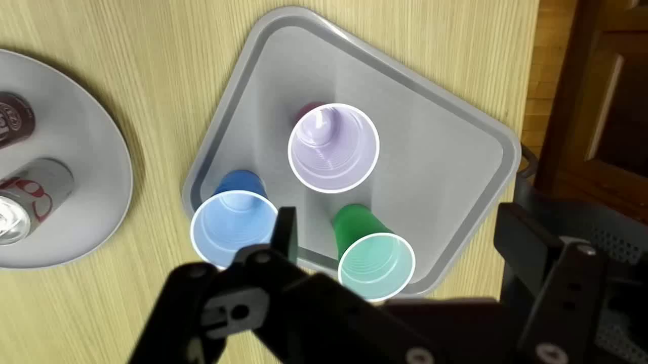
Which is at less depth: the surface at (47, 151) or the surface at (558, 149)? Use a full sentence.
Comparing how far the surface at (47, 151) and the surface at (558, 149) are from the camera, the nearer is the surface at (47, 151).
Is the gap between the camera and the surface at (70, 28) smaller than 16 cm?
no
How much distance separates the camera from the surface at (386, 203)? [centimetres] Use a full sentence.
In this image, the depth of the surface at (386, 203) is roughly 54 cm.
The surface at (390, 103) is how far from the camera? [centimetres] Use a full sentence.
Looking through the camera, the surface at (390, 103) is about 48 cm away.
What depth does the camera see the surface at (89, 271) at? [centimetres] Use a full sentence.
The depth of the surface at (89, 271) is 50 cm.
